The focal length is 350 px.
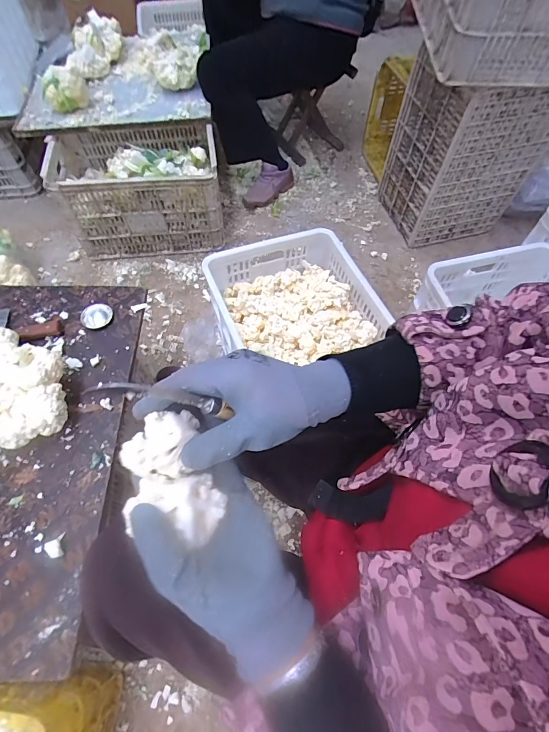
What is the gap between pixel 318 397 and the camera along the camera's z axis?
0.30 meters

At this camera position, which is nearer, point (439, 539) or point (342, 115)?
point (439, 539)

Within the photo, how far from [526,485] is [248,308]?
794mm

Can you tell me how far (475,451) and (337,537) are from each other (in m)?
0.19

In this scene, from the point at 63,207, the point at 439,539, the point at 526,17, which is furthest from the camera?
the point at 63,207

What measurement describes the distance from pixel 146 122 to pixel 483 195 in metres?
1.17

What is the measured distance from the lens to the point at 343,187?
1.56 metres

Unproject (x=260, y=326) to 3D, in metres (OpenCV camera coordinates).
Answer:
(-0.034, -0.100, 0.887)

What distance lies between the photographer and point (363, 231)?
1408mm

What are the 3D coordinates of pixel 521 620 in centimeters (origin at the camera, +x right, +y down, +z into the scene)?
(11.4, 11.7, 16.3)

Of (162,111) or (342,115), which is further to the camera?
(342,115)

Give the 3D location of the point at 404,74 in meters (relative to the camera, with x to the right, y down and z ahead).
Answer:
(0.531, -1.195, 1.450)

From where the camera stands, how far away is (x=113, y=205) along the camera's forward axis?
3.704 feet

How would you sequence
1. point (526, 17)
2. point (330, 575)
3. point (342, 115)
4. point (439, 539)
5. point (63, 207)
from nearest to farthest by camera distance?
point (439, 539), point (330, 575), point (526, 17), point (63, 207), point (342, 115)

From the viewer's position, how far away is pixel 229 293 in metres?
0.98

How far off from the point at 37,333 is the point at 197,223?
26.84 inches

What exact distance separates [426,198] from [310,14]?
0.83m

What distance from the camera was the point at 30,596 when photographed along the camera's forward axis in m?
0.54

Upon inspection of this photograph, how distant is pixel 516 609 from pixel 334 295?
0.78 meters

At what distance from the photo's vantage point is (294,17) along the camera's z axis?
1336 mm

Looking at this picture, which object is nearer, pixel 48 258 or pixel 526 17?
pixel 526 17

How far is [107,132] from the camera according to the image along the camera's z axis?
1230mm

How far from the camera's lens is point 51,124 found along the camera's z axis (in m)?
1.17
